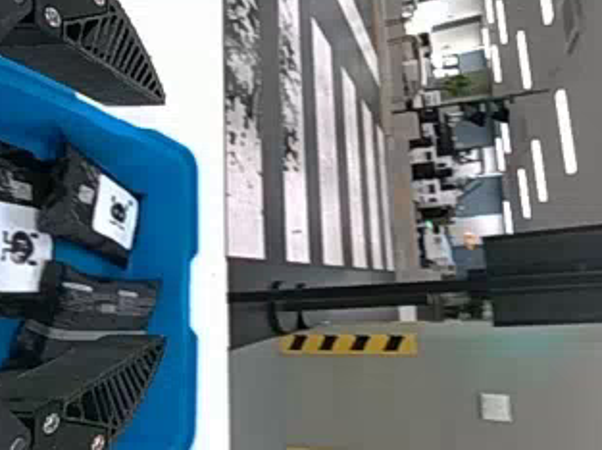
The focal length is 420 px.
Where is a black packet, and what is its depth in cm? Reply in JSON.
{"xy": [89, 214], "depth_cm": 36.9}
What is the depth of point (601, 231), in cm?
142.9
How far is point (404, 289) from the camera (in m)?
1.536
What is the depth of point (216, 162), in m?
0.656
